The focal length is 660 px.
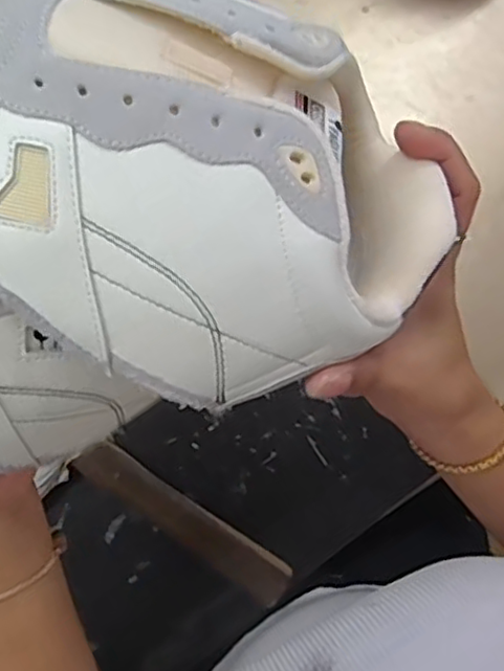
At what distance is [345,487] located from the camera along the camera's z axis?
463 millimetres

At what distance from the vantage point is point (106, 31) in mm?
205

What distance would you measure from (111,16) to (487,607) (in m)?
0.271

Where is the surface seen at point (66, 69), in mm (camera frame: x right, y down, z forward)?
(-57, -81, 191)

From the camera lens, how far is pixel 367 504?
0.463 metres

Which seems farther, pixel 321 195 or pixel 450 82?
pixel 450 82

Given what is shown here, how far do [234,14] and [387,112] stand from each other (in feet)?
1.153

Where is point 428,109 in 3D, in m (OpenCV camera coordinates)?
(0.141, -0.185, 0.543)

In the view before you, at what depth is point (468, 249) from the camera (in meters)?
0.543

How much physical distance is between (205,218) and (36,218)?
0.170 ft

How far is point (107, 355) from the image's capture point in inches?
8.21

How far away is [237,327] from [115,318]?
0.040m

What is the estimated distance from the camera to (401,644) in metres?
0.283

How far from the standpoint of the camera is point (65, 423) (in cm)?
23.6

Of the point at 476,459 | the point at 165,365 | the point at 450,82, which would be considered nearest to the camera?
the point at 165,365

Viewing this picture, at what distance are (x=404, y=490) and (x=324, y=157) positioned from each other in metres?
0.306

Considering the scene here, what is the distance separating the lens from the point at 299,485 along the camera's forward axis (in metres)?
0.461

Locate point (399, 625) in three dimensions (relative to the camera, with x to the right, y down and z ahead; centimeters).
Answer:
(6.0, 12.0, 29.4)

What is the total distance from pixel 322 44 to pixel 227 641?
0.364m

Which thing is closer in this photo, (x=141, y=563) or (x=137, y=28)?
(x=137, y=28)

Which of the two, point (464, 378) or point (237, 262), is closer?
point (237, 262)

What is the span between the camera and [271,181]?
8.13 inches

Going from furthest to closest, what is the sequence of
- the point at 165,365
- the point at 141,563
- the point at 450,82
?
the point at 450,82
the point at 141,563
the point at 165,365
